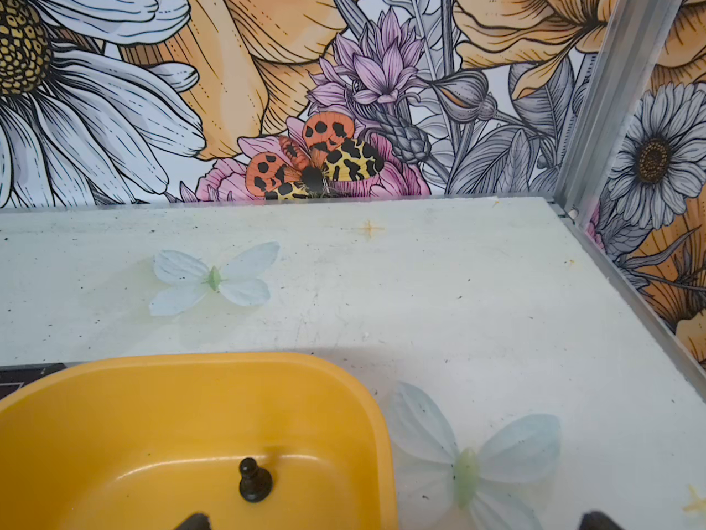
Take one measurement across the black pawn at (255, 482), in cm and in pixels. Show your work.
Real span: about 2.0 cm
Endpoints: (255, 503), (256, 462)
Span in pixels = sqrt((256 - 255)^2 + (503 - 462)^2) = 41 px
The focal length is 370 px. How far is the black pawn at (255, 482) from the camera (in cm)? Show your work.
Distance = focal length * real span / span in pixels = 370 * 2.0 / 41 = 18.0 cm
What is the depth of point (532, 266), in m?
0.34
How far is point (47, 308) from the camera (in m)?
0.28
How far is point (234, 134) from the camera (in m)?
0.39
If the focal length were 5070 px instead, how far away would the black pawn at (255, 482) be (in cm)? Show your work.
Distance = focal length * real span / span in pixels = 5070 * 2.0 / 41 = 247.3 cm
